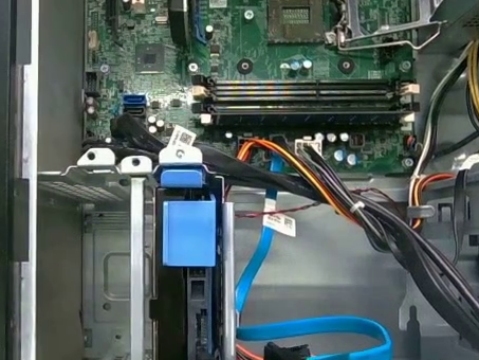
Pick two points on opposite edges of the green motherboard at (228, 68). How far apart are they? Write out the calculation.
Real span ≈ 24.2 cm
Endpoints: (87, 68), (413, 68)
Apparent span = 413 - 87 = 326 px
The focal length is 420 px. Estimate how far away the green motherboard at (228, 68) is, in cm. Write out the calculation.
Distance from the camera = focal length · real span / apparent span = 420 · 24.2 / 326 = 31.2 cm
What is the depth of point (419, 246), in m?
0.227
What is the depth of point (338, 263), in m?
0.323
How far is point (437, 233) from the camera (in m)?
0.264
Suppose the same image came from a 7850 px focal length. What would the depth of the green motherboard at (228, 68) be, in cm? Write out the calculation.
Distance from the camera = focal length · real span / apparent span = 7850 · 24.2 / 326 = 582.7 cm
